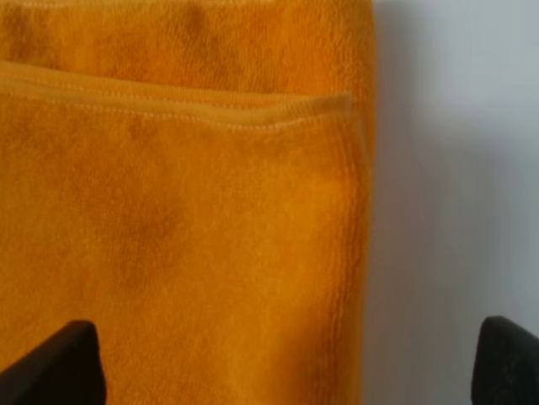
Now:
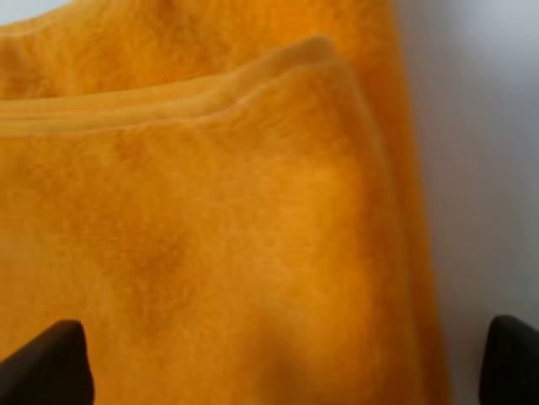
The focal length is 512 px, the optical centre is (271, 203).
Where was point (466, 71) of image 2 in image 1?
[409, 117]
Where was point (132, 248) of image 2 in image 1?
[126, 215]
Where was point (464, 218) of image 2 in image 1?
[395, 218]
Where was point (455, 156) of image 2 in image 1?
[394, 174]
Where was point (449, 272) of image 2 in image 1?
[381, 255]
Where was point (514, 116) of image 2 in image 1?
[437, 152]
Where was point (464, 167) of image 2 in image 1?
[400, 182]
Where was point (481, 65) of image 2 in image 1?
[419, 115]
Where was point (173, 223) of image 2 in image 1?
[168, 198]
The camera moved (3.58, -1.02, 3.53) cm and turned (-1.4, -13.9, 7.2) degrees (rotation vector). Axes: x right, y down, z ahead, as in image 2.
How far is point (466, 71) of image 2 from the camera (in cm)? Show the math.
Match in image 1: (409, 117)
Lens distortion: small
Corrected for the turn = (409, 117) rotated by (1.4, 13.9, -7.2) degrees = (541, 68)
Shift in x = 541 - 466 = 75 px
Pixels from centre = 541 - 271 = 270 px
Depth = (focal length · move right - pixels from centre · move ahead) / shift = (512 · 3.58 - 270 · 3.53) / 75 = (1832.96 - 953.1) / 75 = 879.86 / 75 = 11.7 cm
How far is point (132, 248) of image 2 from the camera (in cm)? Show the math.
Match in image 1: (126, 215)
Lens distortion: small
Corrected for the turn = (126, 215) rotated by (1.4, 13.9, -7.2) degrees = (255, 212)
Shift in x = 255 - 132 = 123 px
Pixels from centre = 255 - 271 = -16 px
Depth = (focal length · move right - pixels from centre · move ahead) / shift = (512 · 3.58 - (-16) · 3.53) / 123 = (1832.96 - (-56.48)) / 123 = 1889.44 / 123 = 15.4 cm
